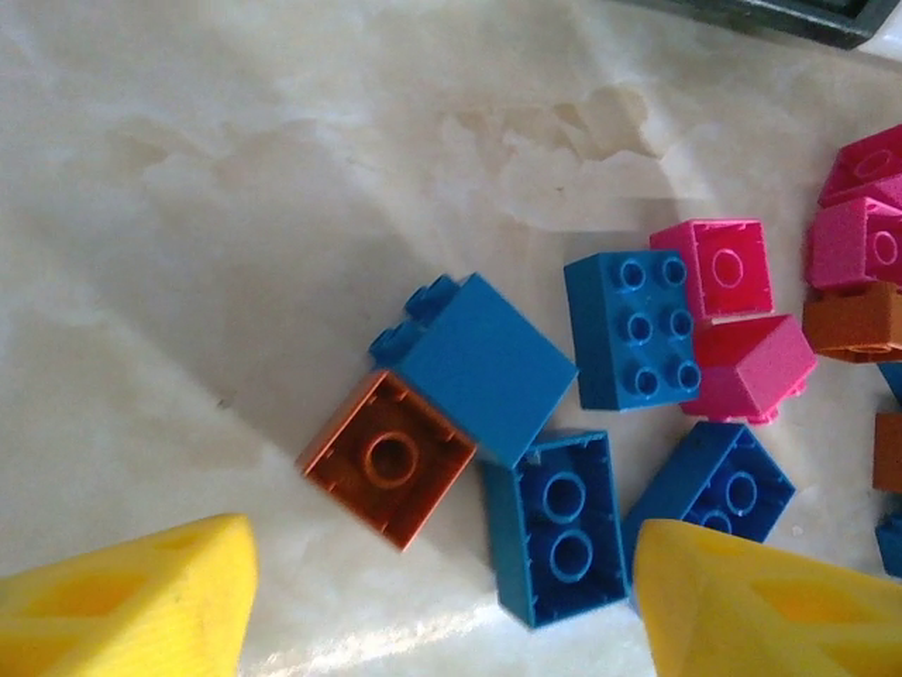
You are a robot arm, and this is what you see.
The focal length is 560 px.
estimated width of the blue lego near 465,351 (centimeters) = 3
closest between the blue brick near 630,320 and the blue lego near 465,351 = blue lego
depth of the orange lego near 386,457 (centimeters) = 14
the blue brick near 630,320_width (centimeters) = 4
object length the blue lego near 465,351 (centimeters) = 5
